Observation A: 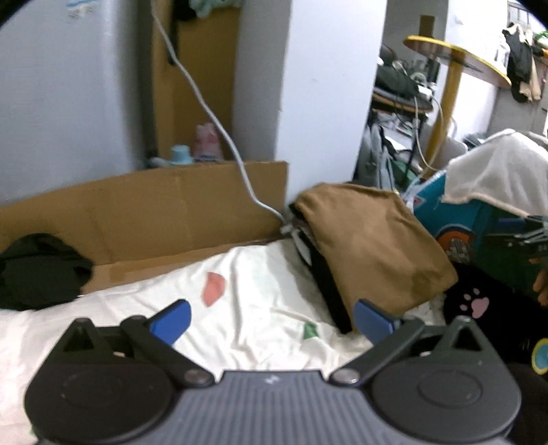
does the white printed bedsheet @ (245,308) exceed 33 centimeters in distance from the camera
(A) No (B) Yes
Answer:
B
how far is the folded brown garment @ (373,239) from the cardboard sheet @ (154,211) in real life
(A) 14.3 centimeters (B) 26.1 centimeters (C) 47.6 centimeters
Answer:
C
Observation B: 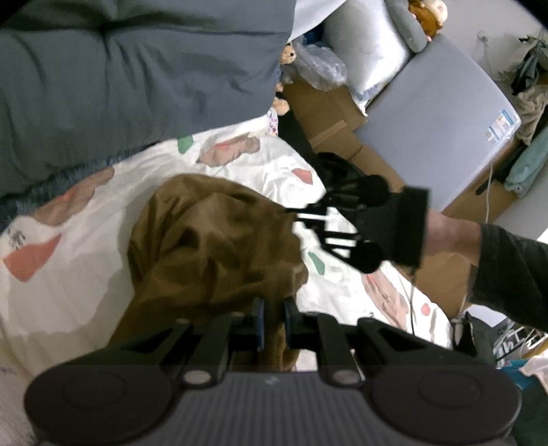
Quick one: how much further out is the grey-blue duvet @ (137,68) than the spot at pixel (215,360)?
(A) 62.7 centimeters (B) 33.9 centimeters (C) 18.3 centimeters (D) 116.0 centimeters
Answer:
C
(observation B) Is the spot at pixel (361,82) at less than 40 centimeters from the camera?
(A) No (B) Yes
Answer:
A
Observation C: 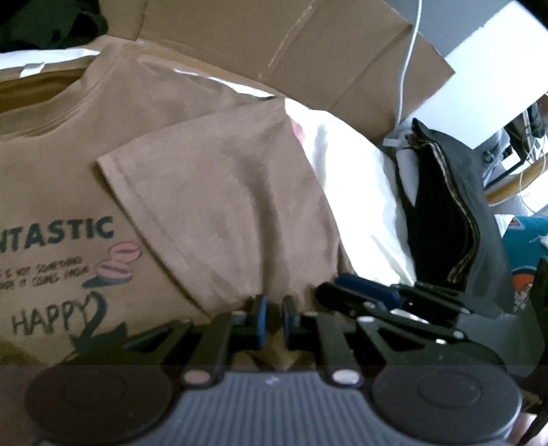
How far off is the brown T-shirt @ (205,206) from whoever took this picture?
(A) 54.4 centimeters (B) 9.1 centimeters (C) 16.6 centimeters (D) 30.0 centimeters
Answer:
C
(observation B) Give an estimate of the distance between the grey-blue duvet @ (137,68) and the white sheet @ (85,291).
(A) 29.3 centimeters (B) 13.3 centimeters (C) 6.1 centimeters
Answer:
A
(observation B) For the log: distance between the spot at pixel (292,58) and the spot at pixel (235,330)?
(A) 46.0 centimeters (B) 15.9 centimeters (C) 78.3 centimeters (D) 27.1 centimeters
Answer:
C
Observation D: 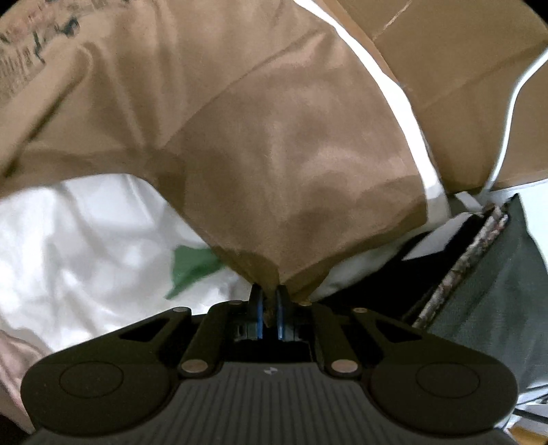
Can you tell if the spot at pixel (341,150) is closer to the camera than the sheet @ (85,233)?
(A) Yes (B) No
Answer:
B
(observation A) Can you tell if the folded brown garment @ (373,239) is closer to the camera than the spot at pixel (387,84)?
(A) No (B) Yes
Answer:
B
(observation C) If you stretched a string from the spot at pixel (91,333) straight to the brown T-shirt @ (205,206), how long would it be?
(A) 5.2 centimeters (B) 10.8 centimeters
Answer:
B
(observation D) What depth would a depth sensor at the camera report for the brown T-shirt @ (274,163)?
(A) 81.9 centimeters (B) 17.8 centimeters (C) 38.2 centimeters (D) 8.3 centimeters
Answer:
B
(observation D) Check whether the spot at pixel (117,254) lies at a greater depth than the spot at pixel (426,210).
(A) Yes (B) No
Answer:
B
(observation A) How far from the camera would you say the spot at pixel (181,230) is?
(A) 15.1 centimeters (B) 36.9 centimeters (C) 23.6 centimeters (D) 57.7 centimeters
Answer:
D
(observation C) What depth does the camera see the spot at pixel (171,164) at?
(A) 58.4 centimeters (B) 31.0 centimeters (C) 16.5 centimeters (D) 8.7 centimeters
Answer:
C
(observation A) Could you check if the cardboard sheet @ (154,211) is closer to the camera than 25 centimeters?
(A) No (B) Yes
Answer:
A
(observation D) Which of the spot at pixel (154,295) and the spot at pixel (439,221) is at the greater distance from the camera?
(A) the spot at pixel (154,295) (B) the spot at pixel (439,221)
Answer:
B
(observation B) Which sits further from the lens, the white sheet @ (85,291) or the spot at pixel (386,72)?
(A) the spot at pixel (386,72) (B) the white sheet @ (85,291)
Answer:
A
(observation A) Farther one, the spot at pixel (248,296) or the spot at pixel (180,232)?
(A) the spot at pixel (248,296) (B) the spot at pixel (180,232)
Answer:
B
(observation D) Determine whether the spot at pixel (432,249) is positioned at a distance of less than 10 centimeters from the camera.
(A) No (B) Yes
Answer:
A
